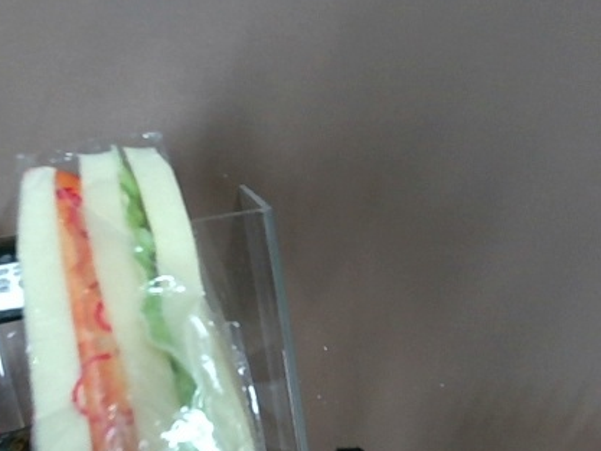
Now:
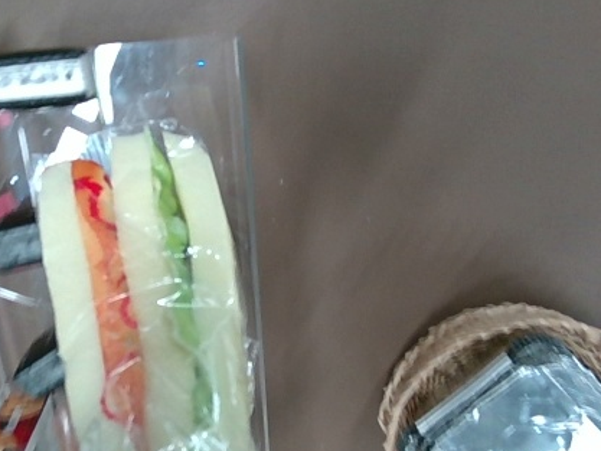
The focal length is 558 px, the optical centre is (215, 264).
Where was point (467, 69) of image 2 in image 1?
[550, 192]
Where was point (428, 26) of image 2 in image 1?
[494, 145]
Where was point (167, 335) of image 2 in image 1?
moved
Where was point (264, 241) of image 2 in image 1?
[310, 424]
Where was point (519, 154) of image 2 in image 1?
out of view
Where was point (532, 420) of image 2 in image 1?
out of view
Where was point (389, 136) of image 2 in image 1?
[459, 281]
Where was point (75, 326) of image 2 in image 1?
moved
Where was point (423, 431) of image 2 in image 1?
out of view
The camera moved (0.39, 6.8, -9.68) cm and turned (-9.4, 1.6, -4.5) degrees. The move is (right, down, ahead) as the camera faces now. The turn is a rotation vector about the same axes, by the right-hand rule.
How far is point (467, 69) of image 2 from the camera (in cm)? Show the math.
Same point in image 1: (550, 192)
Lens distortion: small
Corrected for the turn = (550, 192) rotated by (9.4, -1.6, 4.5) degrees = (547, 125)
Disparity in x = 547 - 467 = 80 px
Pixels from centre = 547 - 215 = 332 px
Depth = (focal length · move right - pixels from centre · move ahead) / disparity = (558 · 0.39 - 332 · (-9.68)) / 80 = (217.62 - (-3213.76)) / 80 = 3431.38 / 80 = 42.9 cm
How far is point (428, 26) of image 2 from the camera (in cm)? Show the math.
Same point in image 1: (494, 145)
Lens distortion: small
Corrected for the turn = (494, 145) rotated by (9.4, -1.6, 4.5) degrees = (500, 70)
Disparity in x = 500 - 428 = 72 px
Pixels from centre = 500 - 215 = 285 px
Depth = (focal length · move right - pixels from centre · move ahead) / disparity = (558 · 0.39 - 285 · (-9.68)) / 72 = (217.62 - (-2758.8)) / 72 = 2976.42 / 72 = 41.3 cm
